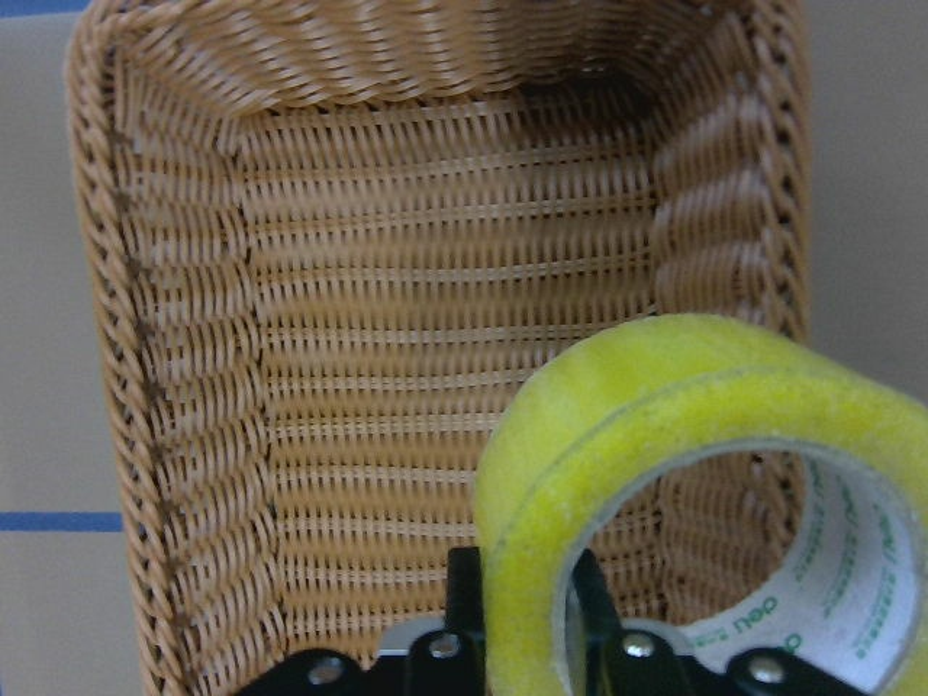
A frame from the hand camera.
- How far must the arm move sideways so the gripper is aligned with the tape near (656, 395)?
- 23 mm right
